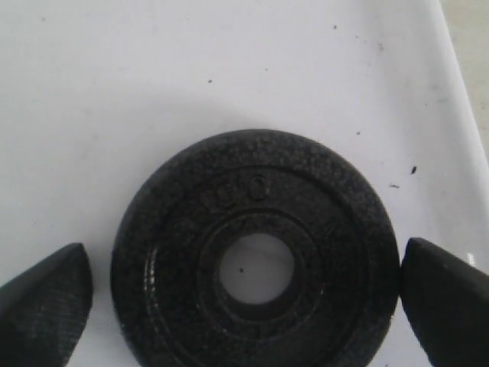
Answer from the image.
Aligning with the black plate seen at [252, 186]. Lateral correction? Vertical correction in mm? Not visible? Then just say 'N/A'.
Right by 1 millimetre and up by 29 millimetres.

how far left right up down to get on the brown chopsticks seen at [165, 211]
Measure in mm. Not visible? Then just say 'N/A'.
N/A

